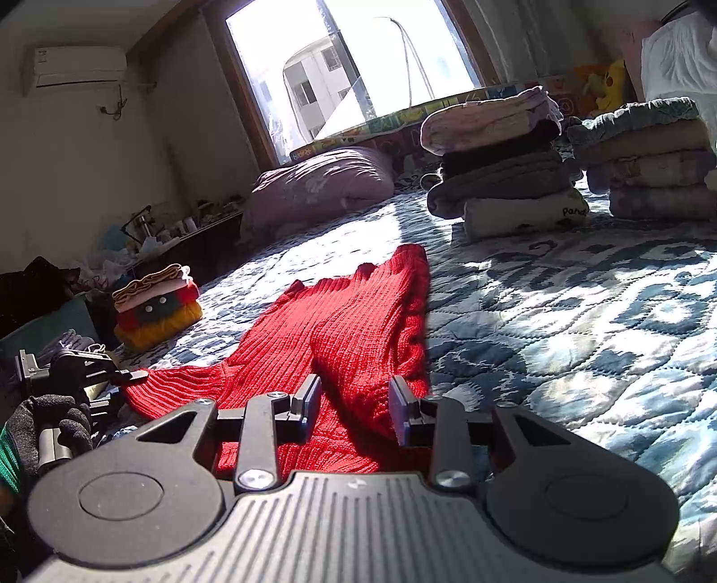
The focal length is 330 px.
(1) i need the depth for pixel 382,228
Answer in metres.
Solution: 0.80
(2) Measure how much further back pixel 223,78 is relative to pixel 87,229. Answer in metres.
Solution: 0.32
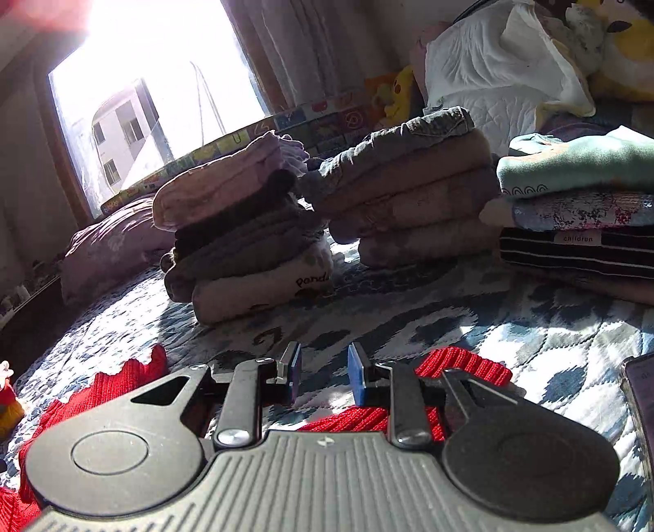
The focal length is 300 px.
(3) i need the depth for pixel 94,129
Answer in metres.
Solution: 1.36
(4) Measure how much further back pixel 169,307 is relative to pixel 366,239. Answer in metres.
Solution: 0.18
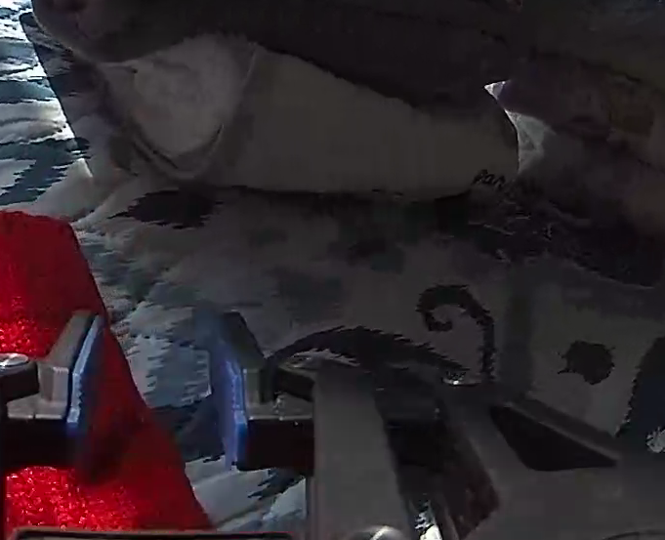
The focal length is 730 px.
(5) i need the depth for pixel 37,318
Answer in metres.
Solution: 0.18
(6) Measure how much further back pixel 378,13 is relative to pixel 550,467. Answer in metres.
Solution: 0.22
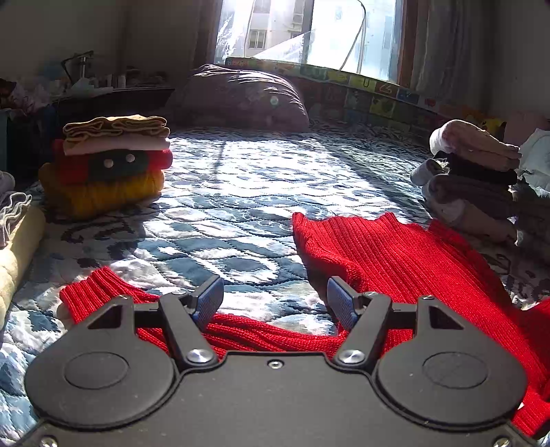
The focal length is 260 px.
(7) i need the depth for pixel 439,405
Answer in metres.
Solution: 0.04
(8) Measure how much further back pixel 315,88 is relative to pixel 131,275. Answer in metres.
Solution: 1.32
